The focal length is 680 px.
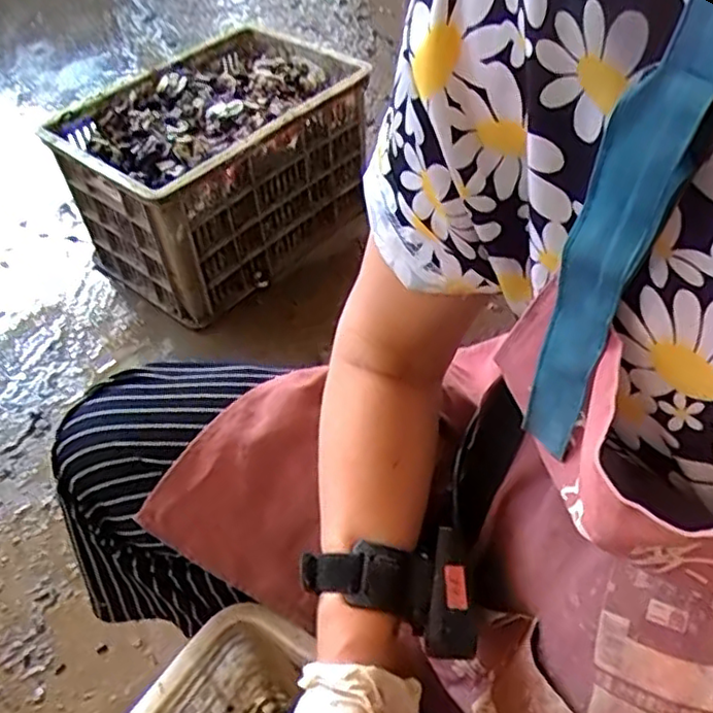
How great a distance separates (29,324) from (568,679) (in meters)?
1.095

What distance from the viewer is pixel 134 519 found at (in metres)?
0.478

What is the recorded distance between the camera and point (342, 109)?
1.188 meters

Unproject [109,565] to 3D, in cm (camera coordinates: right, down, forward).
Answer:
(-19.3, 16.4, 53.0)

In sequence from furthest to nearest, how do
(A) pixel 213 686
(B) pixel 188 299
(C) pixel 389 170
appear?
1. (B) pixel 188 299
2. (A) pixel 213 686
3. (C) pixel 389 170

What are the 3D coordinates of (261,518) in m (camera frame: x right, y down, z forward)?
(-0.066, 0.113, 0.472)

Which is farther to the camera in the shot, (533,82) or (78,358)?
(78,358)

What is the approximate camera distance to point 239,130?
3.627ft

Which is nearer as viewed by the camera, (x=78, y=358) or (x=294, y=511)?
(x=294, y=511)

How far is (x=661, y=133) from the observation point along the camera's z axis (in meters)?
0.201

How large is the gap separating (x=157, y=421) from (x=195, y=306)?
66.0 centimetres

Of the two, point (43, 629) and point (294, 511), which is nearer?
point (294, 511)

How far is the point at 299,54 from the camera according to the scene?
1.290m

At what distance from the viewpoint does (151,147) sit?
1.100 meters

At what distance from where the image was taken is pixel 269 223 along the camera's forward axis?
1.169m

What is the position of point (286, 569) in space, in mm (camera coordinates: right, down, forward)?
(-49, 151, 479)

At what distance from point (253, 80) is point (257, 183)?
272mm

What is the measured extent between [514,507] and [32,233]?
4.192 ft

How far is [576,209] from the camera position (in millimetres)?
257

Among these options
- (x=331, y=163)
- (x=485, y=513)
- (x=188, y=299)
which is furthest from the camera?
(x=331, y=163)

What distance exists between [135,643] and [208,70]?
3.243 feet

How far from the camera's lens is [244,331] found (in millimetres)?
1182

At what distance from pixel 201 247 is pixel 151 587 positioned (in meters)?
0.649
